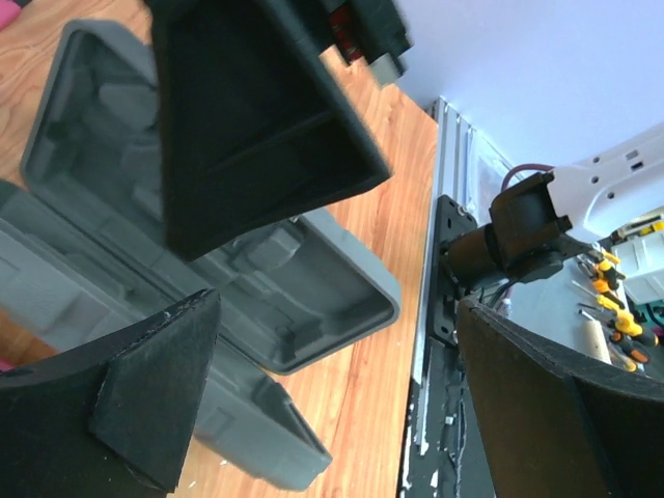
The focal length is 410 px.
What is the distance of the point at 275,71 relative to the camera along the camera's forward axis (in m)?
0.096

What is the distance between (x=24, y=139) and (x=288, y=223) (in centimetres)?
18.5

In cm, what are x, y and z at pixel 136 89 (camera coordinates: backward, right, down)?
(-18.1, -9.1, -7.4)

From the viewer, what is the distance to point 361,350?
350mm

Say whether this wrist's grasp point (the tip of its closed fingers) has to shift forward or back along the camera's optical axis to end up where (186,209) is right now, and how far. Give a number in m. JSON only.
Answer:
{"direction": "back", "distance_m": 0.026}

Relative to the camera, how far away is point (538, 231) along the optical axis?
0.362m

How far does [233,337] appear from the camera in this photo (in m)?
0.264

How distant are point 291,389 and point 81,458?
23.1 centimetres

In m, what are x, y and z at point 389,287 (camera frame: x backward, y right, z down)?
(-0.210, 0.026, 0.018)

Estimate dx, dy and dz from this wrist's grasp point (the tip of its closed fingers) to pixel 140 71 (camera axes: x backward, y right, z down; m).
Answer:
(-0.023, -0.084, -0.097)

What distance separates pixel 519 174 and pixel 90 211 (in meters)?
0.652

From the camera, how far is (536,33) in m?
0.548

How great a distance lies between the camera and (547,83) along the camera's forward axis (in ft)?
1.971

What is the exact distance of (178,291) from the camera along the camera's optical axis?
0.254 m

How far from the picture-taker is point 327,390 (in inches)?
12.38

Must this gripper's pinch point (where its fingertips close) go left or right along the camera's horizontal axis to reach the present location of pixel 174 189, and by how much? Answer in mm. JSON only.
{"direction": "left", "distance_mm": 47}

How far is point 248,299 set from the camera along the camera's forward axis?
9.96 inches

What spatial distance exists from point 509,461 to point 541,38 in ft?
2.028

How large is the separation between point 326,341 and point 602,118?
2.058ft

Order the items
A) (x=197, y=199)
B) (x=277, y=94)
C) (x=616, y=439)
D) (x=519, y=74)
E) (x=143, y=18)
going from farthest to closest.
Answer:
(x=519, y=74) > (x=143, y=18) > (x=197, y=199) > (x=277, y=94) > (x=616, y=439)

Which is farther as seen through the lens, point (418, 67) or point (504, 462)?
point (418, 67)

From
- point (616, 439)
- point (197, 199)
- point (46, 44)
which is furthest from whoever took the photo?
point (46, 44)

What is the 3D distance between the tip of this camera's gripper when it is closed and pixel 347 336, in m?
0.092

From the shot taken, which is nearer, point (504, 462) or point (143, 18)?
point (504, 462)

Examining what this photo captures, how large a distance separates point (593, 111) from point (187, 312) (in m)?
0.709

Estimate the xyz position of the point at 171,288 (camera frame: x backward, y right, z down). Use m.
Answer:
(-0.250, -0.103, 0.022)

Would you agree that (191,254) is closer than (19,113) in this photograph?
Yes
